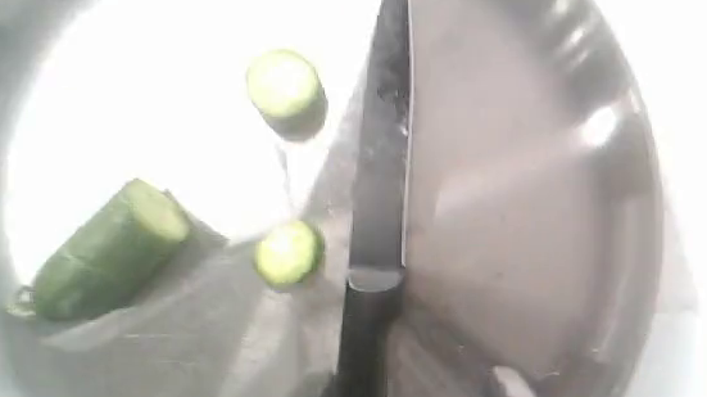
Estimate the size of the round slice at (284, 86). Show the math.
Physical size ≈ 3.1 cm
Edge pixels: (267, 52), (308, 134)
Size in the image = sqrt((308 - 267)^2 + (134 - 52)^2) = 92 px
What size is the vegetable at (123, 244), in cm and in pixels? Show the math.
Physical size ≈ 5.9 cm
Edge pixels: (50, 319), (171, 197)
Size in the image = sqrt((171 - 50)^2 + (319 - 197)^2) = 172 px
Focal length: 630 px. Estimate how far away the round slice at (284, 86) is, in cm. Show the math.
Distance = focal length * physical size / size in the image = 630 * 3.1 / 92 = 21.2 cm
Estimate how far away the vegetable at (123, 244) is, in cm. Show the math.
Distance = focal length * physical size / size in the image = 630 * 5.9 / 172 = 21.6 cm
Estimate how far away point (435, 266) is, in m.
0.229
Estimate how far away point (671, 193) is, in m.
0.229
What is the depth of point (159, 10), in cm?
23.7
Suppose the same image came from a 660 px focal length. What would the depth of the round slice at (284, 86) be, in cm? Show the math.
Distance = focal length * physical size / size in the image = 660 * 3.1 / 92 = 22.2 cm
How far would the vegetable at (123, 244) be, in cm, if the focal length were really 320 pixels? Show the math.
Distance = focal length * physical size / size in the image = 320 * 5.9 / 172 = 11.0 cm
